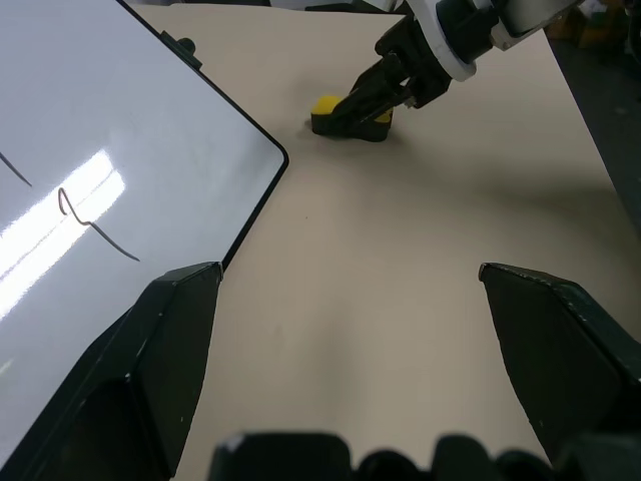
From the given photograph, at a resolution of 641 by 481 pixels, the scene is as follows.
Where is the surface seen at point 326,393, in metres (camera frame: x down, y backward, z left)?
(0.077, -0.201, -0.003)

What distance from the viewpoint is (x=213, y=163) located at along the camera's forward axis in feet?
0.915

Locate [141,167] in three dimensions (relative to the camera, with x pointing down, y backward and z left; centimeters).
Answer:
(-4.5, -23.9, 10.8)

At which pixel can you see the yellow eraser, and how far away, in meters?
(323,124), 0.348 meters

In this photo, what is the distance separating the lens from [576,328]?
6.7 cm

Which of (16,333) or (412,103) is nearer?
(16,333)

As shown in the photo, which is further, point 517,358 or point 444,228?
point 444,228

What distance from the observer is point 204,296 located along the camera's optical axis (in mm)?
91

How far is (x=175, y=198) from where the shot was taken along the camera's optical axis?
0.248 metres

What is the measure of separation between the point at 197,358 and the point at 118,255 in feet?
0.511

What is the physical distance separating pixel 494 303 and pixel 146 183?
21.0cm

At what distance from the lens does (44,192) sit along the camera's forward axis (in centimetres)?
19.8

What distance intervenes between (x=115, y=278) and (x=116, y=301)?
0.012 m

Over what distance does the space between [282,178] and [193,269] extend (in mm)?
232

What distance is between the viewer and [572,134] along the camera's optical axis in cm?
35.4

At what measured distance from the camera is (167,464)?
0.067m

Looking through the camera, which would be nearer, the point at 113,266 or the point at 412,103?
the point at 113,266

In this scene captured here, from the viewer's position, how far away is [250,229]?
280 millimetres
